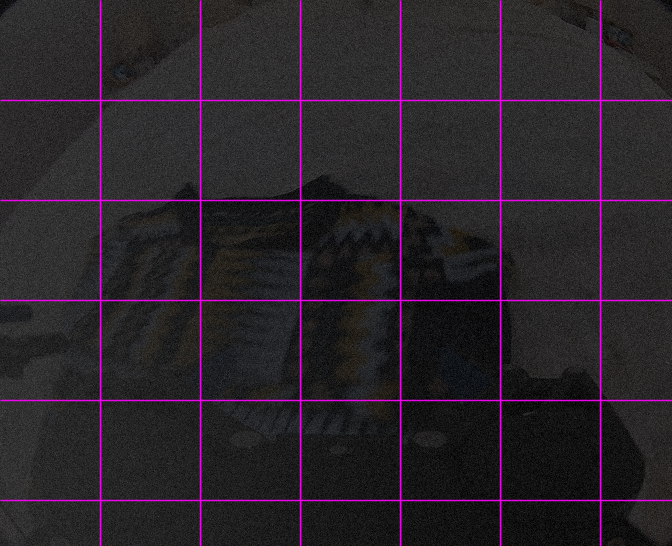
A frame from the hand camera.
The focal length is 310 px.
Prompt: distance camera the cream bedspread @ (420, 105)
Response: Roughly 334 millimeters

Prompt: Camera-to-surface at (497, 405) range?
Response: Roughly 67 millimeters

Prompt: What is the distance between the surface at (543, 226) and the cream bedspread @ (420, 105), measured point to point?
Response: Roughly 220 millimeters

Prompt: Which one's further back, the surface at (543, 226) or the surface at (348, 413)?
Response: The surface at (543, 226)

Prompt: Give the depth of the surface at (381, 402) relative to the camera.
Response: Roughly 170 millimeters

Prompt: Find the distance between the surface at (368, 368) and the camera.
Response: Roughly 182 millimeters

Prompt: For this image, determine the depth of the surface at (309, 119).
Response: Roughly 357 millimeters

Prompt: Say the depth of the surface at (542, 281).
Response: Roughly 190 millimeters

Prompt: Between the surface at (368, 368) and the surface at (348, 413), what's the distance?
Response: Roughly 29 millimeters

